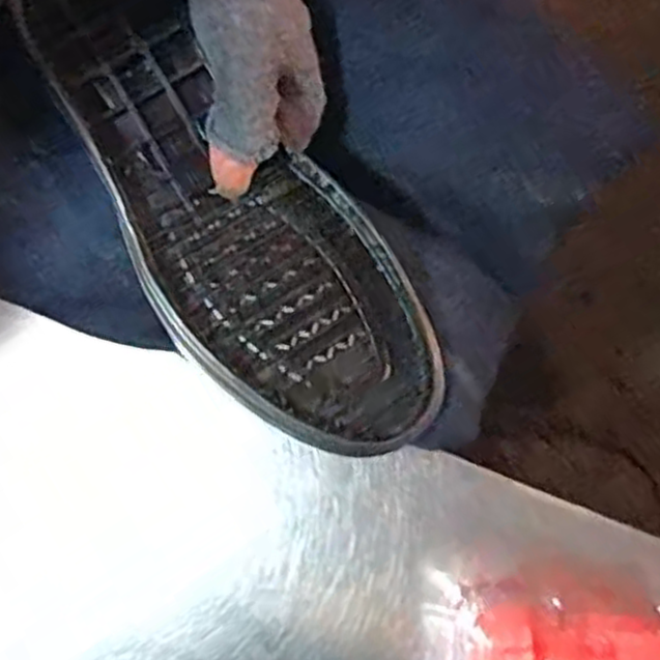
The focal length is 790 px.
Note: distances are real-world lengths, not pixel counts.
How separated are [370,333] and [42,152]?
18.4 cm

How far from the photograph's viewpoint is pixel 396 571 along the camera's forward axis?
1.389ft

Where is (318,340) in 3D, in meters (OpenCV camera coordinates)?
(-0.006, 0.005, 0.391)

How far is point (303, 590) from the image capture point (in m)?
0.419

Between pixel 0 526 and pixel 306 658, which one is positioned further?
pixel 0 526

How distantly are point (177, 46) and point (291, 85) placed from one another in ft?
0.211

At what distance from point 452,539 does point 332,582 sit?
0.067m

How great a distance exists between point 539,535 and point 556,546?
1.1 cm

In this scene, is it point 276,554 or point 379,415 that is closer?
point 379,415

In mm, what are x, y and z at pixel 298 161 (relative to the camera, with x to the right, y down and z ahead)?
(-16, -85, 397)

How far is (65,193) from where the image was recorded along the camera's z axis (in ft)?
1.276

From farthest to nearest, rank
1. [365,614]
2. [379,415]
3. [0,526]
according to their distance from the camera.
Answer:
[0,526], [365,614], [379,415]

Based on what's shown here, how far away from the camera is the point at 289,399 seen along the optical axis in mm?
382

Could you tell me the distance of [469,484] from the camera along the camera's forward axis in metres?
0.426

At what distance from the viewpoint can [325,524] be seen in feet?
1.382

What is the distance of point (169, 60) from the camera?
397 mm

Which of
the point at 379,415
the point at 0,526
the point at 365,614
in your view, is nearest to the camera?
the point at 379,415

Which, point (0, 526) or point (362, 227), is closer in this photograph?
point (362, 227)

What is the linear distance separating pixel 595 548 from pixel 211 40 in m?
0.322

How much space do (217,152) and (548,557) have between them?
270 mm

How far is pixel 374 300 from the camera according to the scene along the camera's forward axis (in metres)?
0.394

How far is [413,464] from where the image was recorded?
0.424 m

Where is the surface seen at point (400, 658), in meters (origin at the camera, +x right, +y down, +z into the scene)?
(0.036, 0.168, 0.419)
